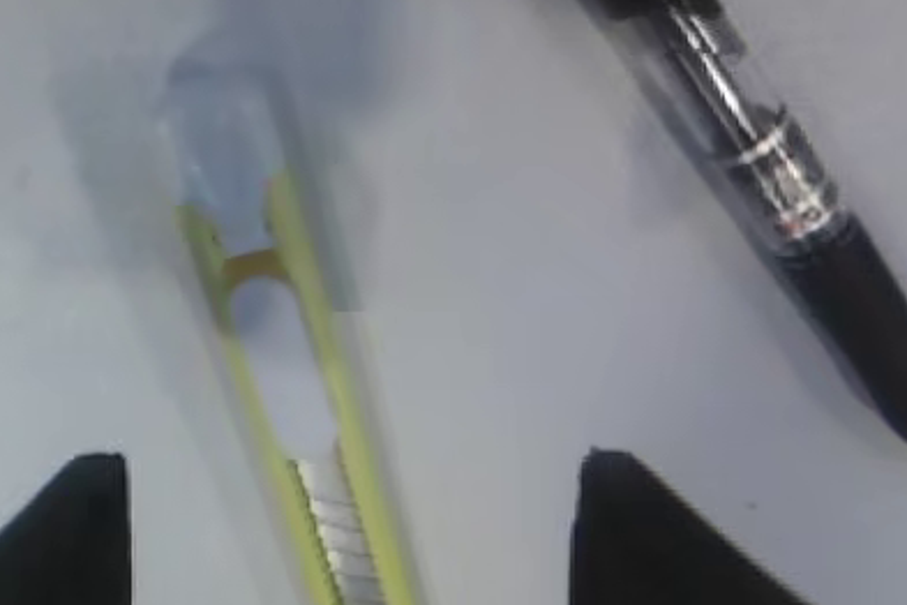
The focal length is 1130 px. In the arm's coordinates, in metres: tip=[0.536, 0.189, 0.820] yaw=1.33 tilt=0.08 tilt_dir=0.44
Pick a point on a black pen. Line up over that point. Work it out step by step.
Black pen: pixel (705, 91)
Where the gripper would land: (337, 349)
Gap right in the image ≈ 0.046 m
Gap up in the image ≈ 0.037 m
Image right, in the arm's axes = (cos(yaw), sin(yaw)) = (cos(1.33), sin(1.33)) = (0.238, 0.971)
Image up, in the arm's axes = (-sin(yaw), cos(yaw)) = (-0.971, 0.238)
Move = gap right * image right + gap up * image up = 0.046 * (0.238, 0.971) + 0.037 * (-0.971, 0.238) = (-0.025, 0.053) m
New position = tip + move = (0.536, 0.189) + (-0.025, 0.053) = (0.511, 0.242) m
Distance to move = sqrt((-0.025)^2 + 0.053^2) = 0.059 m
Lined up before the move (within 0.02 m)? 0.059 >= 0.02, so no
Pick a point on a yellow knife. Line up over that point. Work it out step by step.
Yellow knife: pixel (308, 483)
Where the gripper would land: (337, 349)
Gap right in the image ≈ -0.004 m
Gap up in the image ≈ -0.024 m
Image right, in the arm's axes = (cos(yaw), sin(yaw)) = (cos(1.33), sin(1.33)) = (0.238, 0.971)
Image up, in the arm's axes = (-sin(yaw), cos(yaw)) = (-0.971, 0.238)
Move = gap right * image right + gap up * image up = -0.004 * (0.238, 0.971) + (-0.024) * (-0.971, 0.238) = (0.022, -0.010) m
New position = tip + move = (0.536, 0.189) + (0.022, -0.010) = (0.558, 0.179) m
Distance to move = sqrt(0.022^2 + (-0.010)^2) = 0.024 m
Lined up before the move (within 0.02 m)? 0.024 >= 0.02, so no
